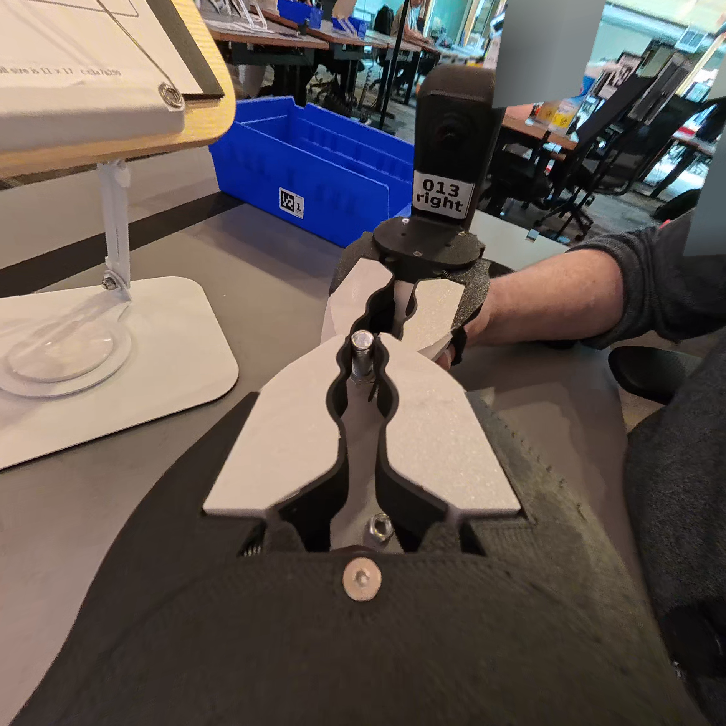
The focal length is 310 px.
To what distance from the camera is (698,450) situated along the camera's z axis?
22.6 centimetres

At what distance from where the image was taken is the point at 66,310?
0.890 feet

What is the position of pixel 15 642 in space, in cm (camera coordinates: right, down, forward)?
(-16.8, 13.5, 15.0)

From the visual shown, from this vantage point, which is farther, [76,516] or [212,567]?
[76,516]

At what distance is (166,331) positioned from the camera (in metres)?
0.282

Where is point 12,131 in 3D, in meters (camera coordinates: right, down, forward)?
(-0.146, -0.096, 0.129)

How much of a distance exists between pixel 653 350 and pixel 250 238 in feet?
1.707

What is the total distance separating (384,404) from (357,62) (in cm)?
450.5

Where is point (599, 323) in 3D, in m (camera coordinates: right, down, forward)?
(0.263, -0.044, 0.344)

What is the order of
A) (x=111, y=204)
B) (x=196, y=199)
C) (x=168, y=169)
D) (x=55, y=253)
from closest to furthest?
(x=111, y=204), (x=55, y=253), (x=196, y=199), (x=168, y=169)

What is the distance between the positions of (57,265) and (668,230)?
61.9cm

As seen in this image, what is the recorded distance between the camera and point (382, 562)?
0.051 m

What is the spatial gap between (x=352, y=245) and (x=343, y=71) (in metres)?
4.166

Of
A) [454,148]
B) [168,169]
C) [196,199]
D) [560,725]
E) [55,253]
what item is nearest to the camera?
[560,725]

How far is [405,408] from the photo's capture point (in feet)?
0.287

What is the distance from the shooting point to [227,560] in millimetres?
54

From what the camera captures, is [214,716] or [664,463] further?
[664,463]

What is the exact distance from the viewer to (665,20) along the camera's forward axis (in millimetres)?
4058

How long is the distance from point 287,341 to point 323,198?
216mm

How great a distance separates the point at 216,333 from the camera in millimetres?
294

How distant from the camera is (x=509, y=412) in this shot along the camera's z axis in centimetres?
31.3

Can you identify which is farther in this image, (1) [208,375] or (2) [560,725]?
(1) [208,375]
